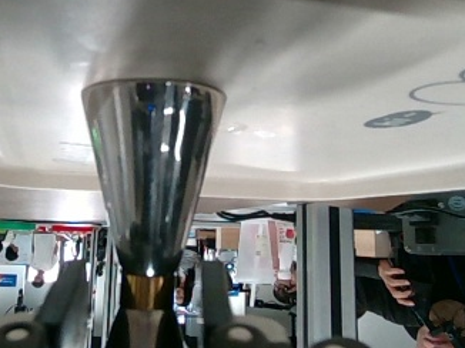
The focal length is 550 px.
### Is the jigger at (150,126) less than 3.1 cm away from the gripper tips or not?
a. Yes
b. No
b

